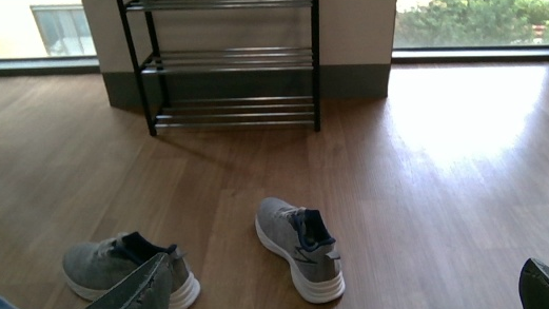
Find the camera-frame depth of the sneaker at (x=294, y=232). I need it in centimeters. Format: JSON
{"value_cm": 70.1}
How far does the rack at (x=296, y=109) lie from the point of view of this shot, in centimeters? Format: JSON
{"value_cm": 133.5}
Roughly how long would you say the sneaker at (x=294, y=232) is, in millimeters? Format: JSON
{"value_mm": 224}
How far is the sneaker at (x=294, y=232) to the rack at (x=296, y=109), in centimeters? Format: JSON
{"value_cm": 70.3}
